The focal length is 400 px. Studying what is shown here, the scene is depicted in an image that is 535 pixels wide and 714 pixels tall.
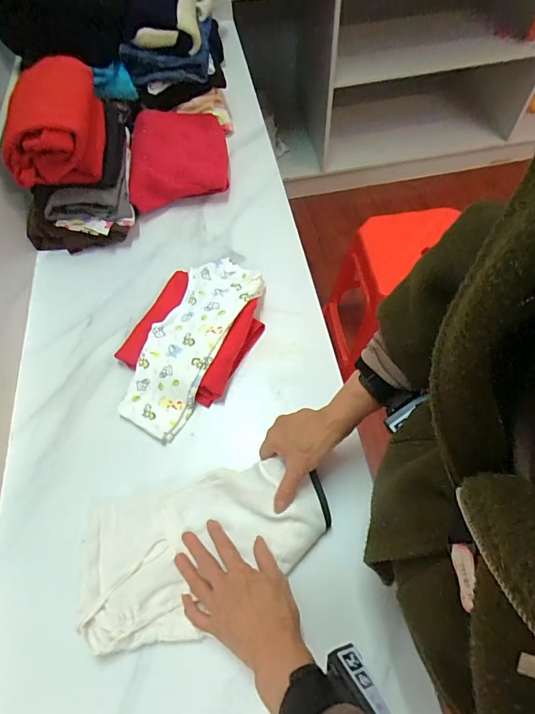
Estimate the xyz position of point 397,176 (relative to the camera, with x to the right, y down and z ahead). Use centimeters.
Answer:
(55.8, -77.0, 171.5)

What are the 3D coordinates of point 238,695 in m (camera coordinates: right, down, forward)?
(-0.030, 0.349, 0.414)

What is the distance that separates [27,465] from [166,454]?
0.185 m

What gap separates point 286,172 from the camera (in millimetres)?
1644

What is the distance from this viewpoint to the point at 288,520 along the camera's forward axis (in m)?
0.467

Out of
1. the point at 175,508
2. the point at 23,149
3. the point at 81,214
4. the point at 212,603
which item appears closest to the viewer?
the point at 212,603

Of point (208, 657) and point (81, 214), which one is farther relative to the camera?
point (81, 214)

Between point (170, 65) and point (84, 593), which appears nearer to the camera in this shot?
point (84, 593)

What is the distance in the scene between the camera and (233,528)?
486 mm

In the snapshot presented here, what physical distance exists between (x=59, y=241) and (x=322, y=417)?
0.572 metres

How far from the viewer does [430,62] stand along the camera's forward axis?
1387mm

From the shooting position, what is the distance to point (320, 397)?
1.894ft

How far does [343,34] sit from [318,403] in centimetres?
125.0

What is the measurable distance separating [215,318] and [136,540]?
302mm

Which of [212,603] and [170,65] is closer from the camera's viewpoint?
[212,603]

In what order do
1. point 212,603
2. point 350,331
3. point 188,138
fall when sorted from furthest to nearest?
1. point 350,331
2. point 188,138
3. point 212,603

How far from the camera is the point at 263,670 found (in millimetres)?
347

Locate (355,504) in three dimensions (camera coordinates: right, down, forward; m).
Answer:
(0.109, 0.183, 0.496)

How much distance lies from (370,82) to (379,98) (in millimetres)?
93

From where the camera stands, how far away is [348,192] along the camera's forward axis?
5.652ft

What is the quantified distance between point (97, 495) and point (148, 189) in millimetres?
530

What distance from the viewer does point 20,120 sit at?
623mm

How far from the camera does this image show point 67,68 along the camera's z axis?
0.657 m
